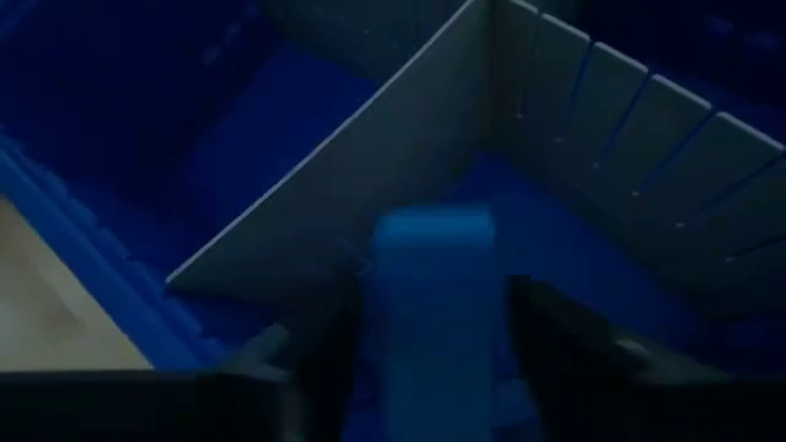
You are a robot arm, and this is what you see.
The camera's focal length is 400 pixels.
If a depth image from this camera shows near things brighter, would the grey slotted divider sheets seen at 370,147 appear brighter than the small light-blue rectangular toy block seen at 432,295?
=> No
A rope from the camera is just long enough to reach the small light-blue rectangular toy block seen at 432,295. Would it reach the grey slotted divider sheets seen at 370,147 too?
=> No
